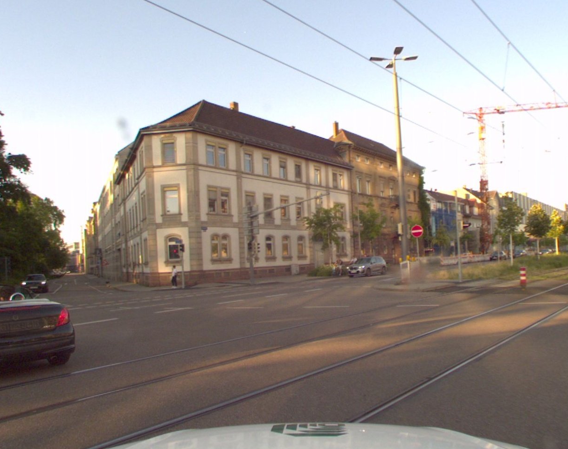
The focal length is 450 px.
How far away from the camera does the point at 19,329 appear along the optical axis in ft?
20.8

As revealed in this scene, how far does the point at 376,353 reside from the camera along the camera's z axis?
22.2ft

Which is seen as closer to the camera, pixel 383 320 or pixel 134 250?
pixel 383 320

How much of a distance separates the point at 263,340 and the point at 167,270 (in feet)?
94.2

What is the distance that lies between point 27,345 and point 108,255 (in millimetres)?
76918

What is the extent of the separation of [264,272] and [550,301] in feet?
101

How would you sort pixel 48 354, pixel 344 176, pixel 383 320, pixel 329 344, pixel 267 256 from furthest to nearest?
1. pixel 344 176
2. pixel 267 256
3. pixel 383 320
4. pixel 329 344
5. pixel 48 354

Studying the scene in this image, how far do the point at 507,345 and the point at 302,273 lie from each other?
127 ft

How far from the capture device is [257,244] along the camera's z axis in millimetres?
34391

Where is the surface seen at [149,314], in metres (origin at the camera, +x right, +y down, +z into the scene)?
(-4.42, 2.95, 14.99)

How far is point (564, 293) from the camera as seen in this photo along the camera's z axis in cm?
1374

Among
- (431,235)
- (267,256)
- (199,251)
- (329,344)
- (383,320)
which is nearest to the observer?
(329,344)

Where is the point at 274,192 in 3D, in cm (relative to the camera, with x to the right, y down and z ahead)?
(-85, -290, 4329)

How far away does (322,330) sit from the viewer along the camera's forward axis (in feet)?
30.5

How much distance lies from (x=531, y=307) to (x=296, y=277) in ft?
95.2

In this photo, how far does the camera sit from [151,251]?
35.9 meters

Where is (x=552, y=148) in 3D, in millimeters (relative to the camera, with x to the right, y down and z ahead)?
(11554, -3190, 19179)

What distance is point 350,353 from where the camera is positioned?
691 centimetres

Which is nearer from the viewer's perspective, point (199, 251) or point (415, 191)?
point (199, 251)

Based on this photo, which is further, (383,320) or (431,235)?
(431,235)

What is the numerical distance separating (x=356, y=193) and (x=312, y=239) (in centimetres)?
1439

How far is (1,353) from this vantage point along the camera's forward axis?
6114mm

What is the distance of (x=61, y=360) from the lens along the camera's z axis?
660 cm
